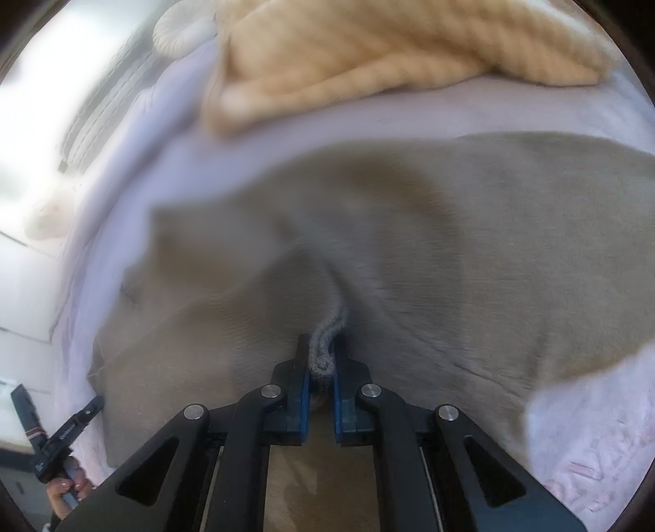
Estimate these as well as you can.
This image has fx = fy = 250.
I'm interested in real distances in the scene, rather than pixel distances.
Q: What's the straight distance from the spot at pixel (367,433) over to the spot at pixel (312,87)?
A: roughly 23.6 cm
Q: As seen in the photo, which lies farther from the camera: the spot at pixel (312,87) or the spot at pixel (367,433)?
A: Probably the spot at pixel (312,87).
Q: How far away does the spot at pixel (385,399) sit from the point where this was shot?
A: Close to 6.8 cm.
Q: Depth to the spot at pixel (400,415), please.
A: It's about 6.1 cm away.
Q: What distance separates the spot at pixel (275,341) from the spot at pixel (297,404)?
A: Approximately 5.1 cm.
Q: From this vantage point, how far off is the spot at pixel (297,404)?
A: About 7.0 cm.
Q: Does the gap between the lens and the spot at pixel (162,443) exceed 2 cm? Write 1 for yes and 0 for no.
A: 1
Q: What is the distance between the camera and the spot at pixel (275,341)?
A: Maybe 11.8 cm.
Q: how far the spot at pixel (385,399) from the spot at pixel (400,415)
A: 0.8 cm or so.
